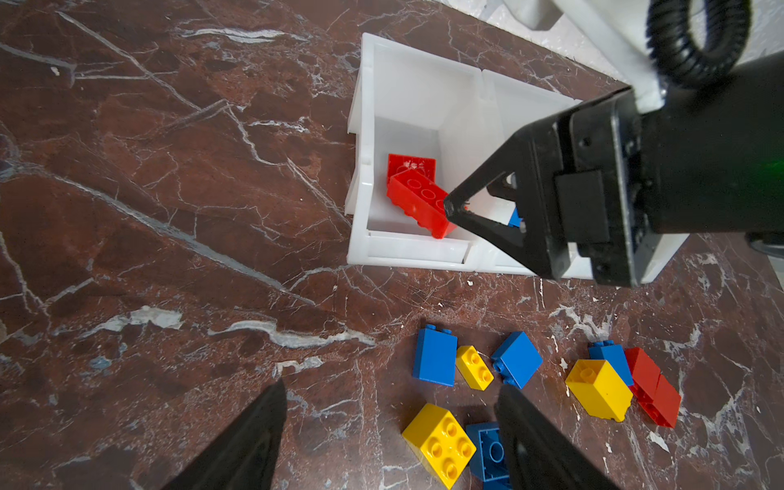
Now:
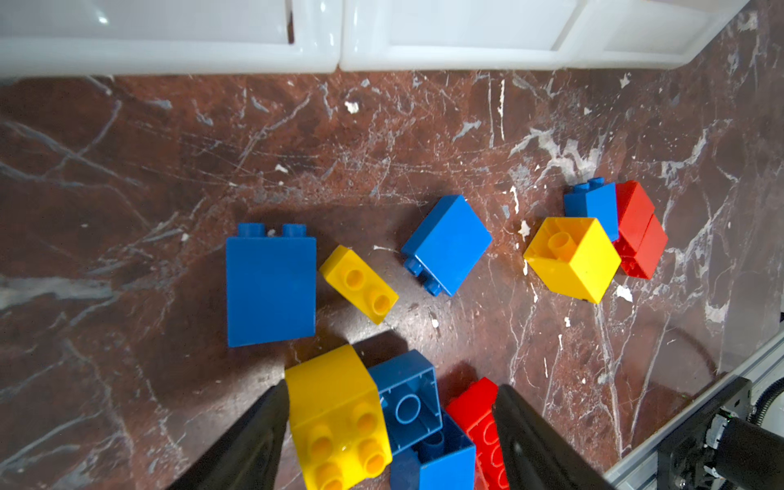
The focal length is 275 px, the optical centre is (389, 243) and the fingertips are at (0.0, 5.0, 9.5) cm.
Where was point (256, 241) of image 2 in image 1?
[435, 332]
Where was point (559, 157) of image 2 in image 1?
[580, 323]
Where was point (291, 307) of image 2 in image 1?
[444, 365]
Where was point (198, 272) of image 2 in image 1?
[404, 343]
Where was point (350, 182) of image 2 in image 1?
[467, 316]
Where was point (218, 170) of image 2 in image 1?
[418, 301]
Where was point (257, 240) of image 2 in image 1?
[435, 332]
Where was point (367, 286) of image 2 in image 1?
[480, 366]
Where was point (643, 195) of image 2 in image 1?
[647, 358]
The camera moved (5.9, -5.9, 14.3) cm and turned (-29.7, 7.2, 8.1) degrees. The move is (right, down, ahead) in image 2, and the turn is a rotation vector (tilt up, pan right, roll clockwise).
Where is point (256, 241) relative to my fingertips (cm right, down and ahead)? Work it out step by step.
Same point in image 1: (435, 332)
Lens distortion: small
Corrected for the turn = (435, 332) rotated by (29.7, -7.2, -8.1) degrees = (400, 181)
Parallax in x = 400 - 256 = 144 px
Pixels from centre = 400 - 389 = 11 px
Depth = (focal length * move right - pixels from centre * move ahead) / parallax = (275 * 5.9 - 11 * 14.3) / 144 = (1622.5 - 157.3) / 144 = 1465.2 / 144 = 10.2 cm
Right of the camera = (x - centre x) * depth / focal length = (256 - 389) * 10.2 / 275 = -4.9 cm
Down from the camera = (y - centre y) * depth / focal length = (241 - 243) * 10.2 / 275 = -0.1 cm
From the fingertips = (right, down, depth) - fingertips = (-4.9, -0.1, 10.2) - (0.0, 5.0, 9.5) = (-4.9, -5.1, 0.7) cm
Between the fingers? no
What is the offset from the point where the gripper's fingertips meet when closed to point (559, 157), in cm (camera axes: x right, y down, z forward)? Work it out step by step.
Same point in image 1: (580, 323)
Lens distortion: small, but non-square pixels can throw off triangulation
Depth by eye: about 18.6 cm
Right of the camera: about 11.5 cm
Down from the camera: about -5.5 cm
From the fingertips = (right, down, depth) - fingertips = (11.5, -5.5, 18.6) - (0.0, 5.0, 9.5) = (11.5, -10.5, 9.1) cm
Between the fingers? no
